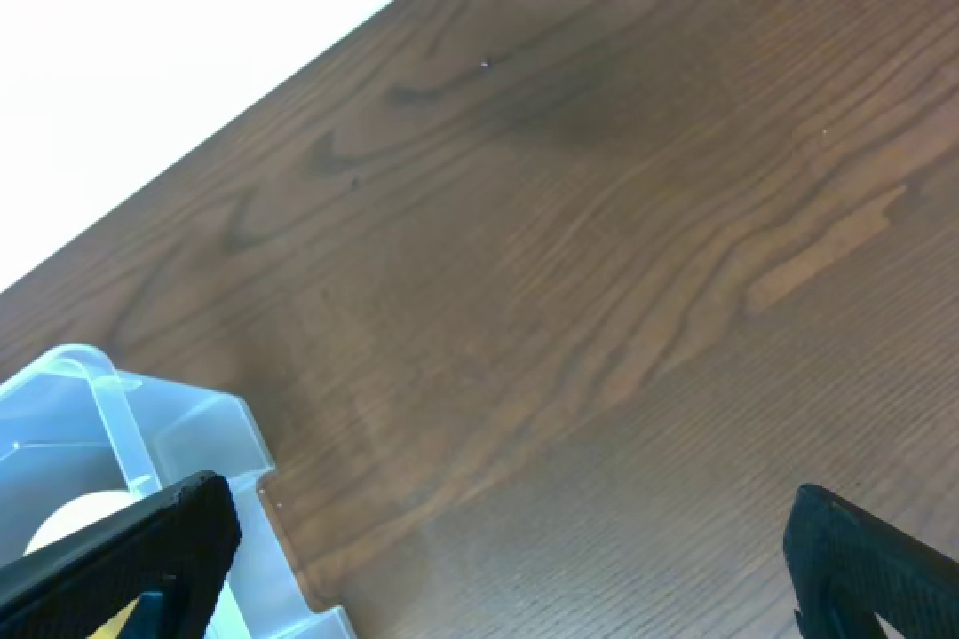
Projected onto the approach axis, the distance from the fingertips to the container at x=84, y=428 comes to 230 mm.
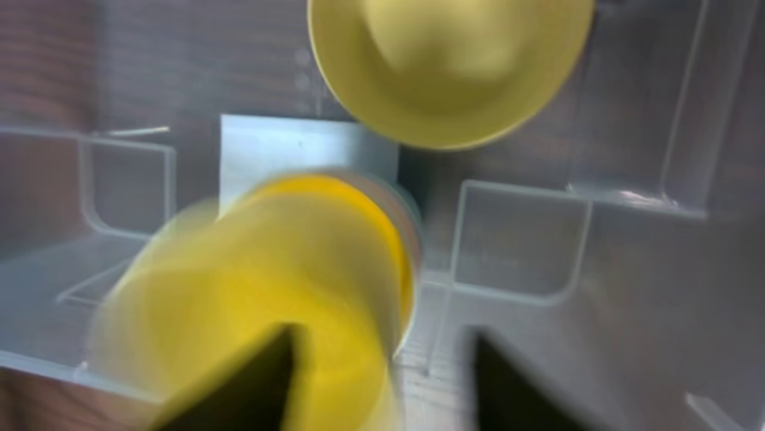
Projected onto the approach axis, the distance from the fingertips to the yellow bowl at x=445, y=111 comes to 140 mm.
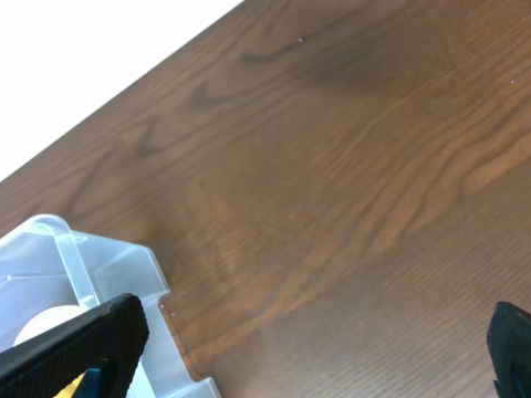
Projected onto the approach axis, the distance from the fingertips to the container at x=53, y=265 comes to 229 mm.
